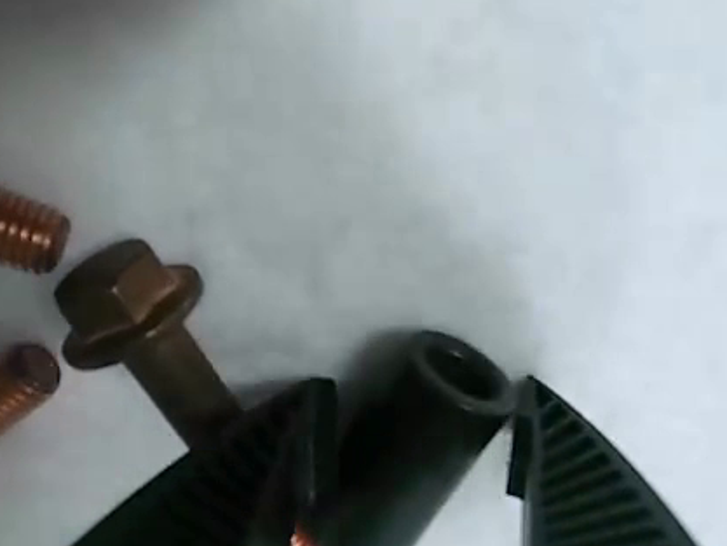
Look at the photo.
how far away is pixel (164, 197) from the camera in this shot
(1) 6.1 cm (2) 23.5 cm (3) 12.0 cm (4) 3.1 cm
(3)
Checking: how far is pixel (267, 192) from my camera right now?
(1) 12.0 cm (2) 25.6 cm
(1)
At what distance from the camera does pixel (391, 208) appear?
(1) 8.5 cm (2) 12.0 cm (3) 4.3 cm (4) 6.0 cm
(2)
Can you tell how far pixel (597, 264) is from the camera?
(1) 35.0 cm (2) 20.8 cm (3) 12.4 cm
(3)
